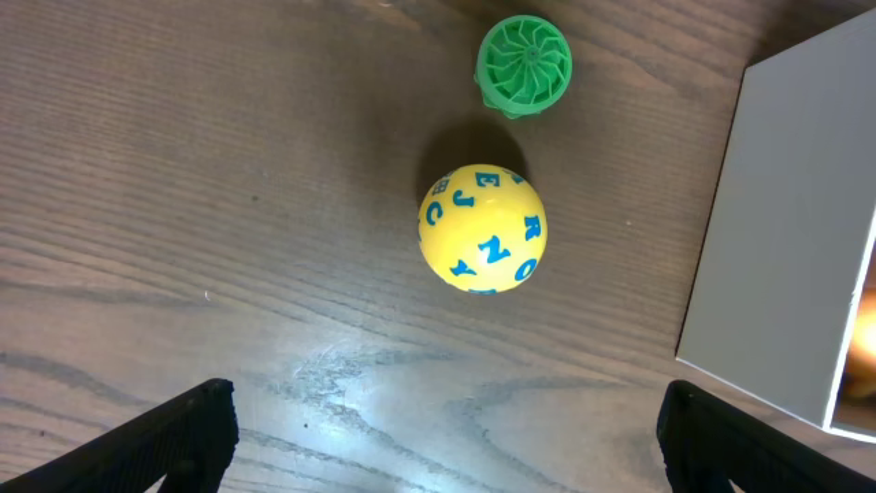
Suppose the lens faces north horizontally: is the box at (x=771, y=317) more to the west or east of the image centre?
east
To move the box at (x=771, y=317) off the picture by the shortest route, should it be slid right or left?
right
